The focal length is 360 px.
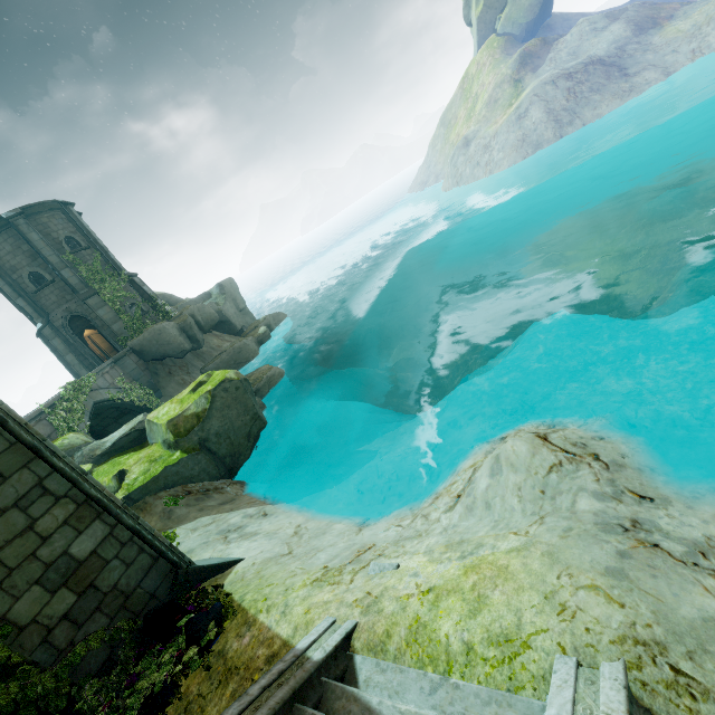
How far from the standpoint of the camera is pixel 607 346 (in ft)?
26.9

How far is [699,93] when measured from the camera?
24.1m

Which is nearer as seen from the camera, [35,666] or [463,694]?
[463,694]

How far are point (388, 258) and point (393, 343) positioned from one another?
2482cm

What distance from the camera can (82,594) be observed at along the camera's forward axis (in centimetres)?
491

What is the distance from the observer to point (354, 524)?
731 cm

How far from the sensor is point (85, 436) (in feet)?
45.5

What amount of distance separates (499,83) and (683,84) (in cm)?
1719

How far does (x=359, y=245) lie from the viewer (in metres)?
70.8

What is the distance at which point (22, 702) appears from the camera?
419cm

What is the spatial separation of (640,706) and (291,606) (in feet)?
12.4

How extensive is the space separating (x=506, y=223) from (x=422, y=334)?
37.9ft

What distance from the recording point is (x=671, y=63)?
27.2m

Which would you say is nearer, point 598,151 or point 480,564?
point 480,564

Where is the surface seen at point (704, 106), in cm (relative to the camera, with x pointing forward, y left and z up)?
(2245, -2179, 1575)

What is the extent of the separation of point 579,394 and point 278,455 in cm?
1030

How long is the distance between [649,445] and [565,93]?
36.2m

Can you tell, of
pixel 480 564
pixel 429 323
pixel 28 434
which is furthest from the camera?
pixel 429 323

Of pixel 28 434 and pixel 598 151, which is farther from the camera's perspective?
pixel 598 151

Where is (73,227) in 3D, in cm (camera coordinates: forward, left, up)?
(2366, 1881, 861)

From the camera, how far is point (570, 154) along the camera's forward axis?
28.5 meters

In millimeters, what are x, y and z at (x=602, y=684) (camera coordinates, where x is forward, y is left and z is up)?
(2615, -1794, -2390)

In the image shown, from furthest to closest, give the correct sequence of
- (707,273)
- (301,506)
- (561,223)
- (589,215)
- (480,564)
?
(561,223)
(589,215)
(707,273)
(301,506)
(480,564)
